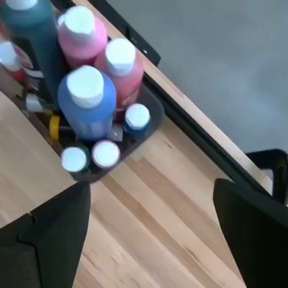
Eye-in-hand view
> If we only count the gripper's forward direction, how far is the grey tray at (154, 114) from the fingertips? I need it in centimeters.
21
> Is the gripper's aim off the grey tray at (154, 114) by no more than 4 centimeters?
Yes
